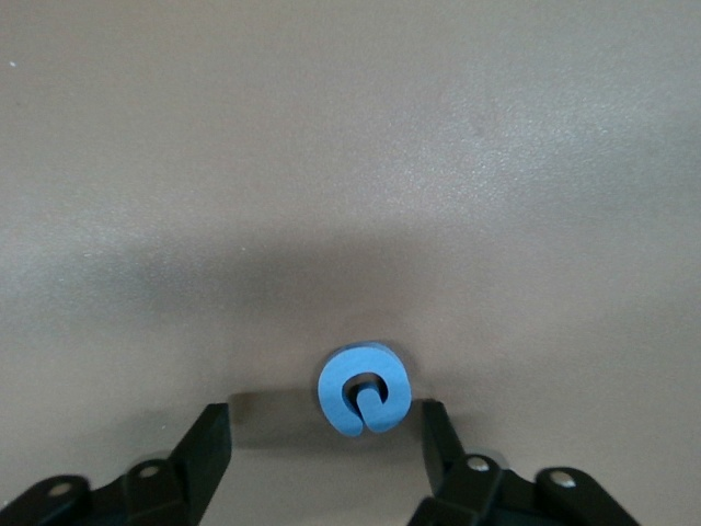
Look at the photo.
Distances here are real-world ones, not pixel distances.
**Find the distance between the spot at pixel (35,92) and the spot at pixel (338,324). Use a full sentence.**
The direct distance between the spot at pixel (35,92) and the spot at pixel (338,324) works out to 13.3 cm.

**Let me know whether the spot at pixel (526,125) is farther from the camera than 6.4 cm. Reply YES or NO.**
YES

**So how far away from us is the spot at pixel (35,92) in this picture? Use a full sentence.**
Seen from the camera, the spot at pixel (35,92) lies at a depth of 14.5 cm.

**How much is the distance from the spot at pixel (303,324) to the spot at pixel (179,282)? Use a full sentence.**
distance from the spot at pixel (303,324) to the spot at pixel (179,282) is roughly 4.7 cm

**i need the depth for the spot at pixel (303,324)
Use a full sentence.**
From where the picture was taken, the spot at pixel (303,324) is about 15.0 cm away.

